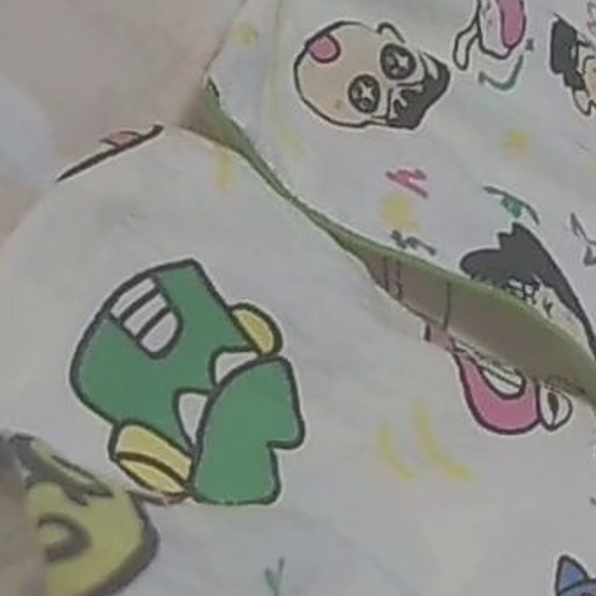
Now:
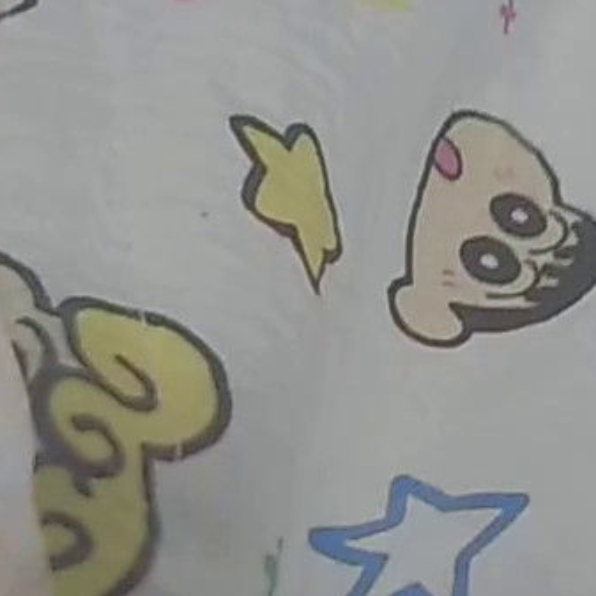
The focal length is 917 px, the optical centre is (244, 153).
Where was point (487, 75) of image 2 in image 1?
out of view
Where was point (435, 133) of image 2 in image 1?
out of view
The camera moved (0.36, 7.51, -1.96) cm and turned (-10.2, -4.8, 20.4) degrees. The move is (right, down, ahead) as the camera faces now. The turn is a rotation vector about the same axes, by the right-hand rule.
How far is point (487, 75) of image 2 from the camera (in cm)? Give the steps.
Match in image 1: out of view, so can't triangulate
Depth by eye ≈ 17.0 cm
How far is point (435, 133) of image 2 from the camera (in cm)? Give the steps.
Match in image 1: out of view, so can't triangulate
Depth by eye ≈ 15.8 cm
